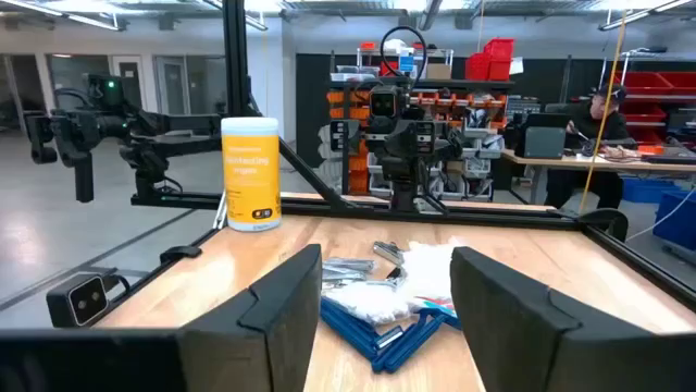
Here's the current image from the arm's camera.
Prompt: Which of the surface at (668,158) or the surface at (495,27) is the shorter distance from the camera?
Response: The surface at (668,158).

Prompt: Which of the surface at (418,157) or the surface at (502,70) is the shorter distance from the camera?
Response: The surface at (418,157).

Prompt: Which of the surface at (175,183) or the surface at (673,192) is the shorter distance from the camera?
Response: The surface at (175,183).

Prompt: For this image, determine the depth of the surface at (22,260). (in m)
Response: 2.38 m.

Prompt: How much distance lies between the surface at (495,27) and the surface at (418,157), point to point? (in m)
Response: 5.17 m.

